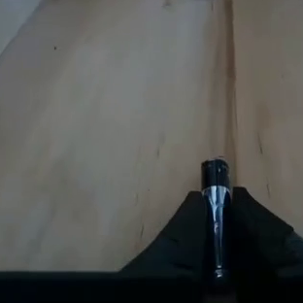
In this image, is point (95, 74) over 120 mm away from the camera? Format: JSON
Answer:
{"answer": true}
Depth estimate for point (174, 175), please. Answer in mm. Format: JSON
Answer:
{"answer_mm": 123}
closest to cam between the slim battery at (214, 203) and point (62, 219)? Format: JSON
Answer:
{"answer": "slim battery at (214, 203)"}
